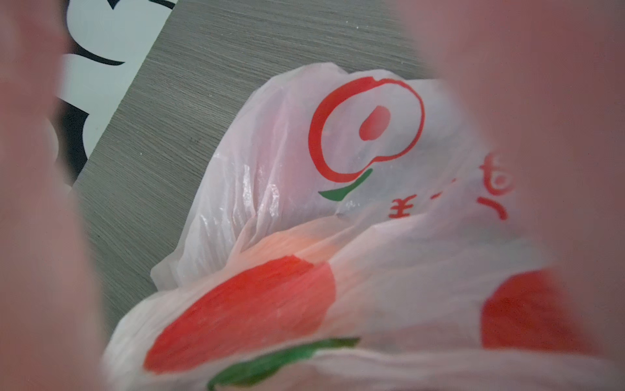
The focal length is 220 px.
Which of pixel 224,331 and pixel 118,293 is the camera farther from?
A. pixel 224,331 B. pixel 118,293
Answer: B
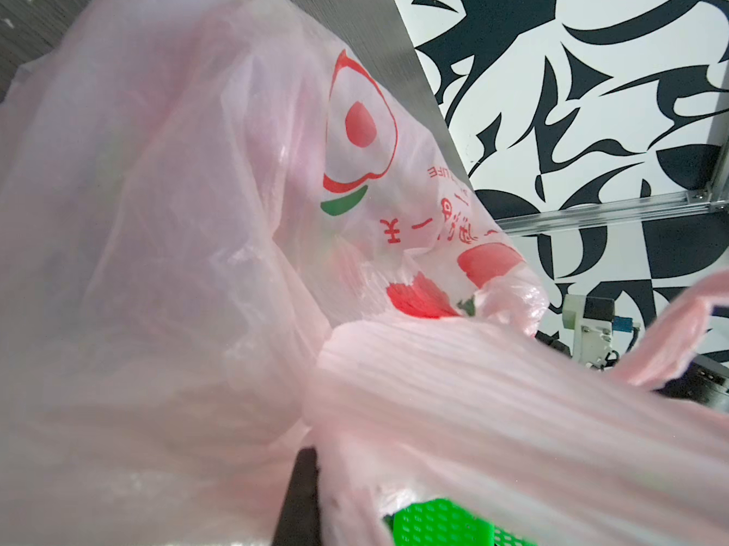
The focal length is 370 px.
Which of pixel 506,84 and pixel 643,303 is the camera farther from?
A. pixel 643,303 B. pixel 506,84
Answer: A
